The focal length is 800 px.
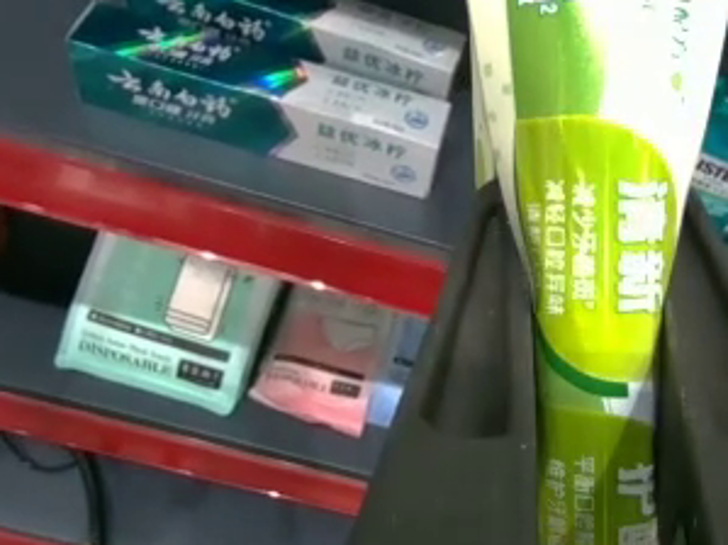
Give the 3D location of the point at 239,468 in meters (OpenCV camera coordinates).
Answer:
(-0.123, 0.197, 0.856)

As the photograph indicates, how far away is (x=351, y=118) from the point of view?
0.47 meters

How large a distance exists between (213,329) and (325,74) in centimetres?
41.4

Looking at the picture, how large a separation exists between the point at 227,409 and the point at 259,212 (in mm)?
407

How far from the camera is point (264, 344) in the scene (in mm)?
866

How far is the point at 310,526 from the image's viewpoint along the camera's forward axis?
1.21m

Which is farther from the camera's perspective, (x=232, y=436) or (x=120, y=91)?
(x=232, y=436)

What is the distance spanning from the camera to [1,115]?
0.50 meters

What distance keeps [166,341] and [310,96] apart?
438 mm

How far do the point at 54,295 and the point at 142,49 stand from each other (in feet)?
1.62

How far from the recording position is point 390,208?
1.617 ft

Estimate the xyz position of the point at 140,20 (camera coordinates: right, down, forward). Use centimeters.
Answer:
(-13.0, -14.8, 49.2)

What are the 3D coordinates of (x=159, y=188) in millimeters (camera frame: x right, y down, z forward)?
(-117, -49, 489)

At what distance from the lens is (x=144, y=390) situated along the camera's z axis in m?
0.86

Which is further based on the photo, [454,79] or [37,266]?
[37,266]

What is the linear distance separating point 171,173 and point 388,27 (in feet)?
0.52

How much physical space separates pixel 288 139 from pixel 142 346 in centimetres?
42.0

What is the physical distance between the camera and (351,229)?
0.48 m

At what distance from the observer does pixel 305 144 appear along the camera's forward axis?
49.1 cm

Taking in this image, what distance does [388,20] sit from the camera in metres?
0.51

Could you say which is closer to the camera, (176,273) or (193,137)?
(193,137)
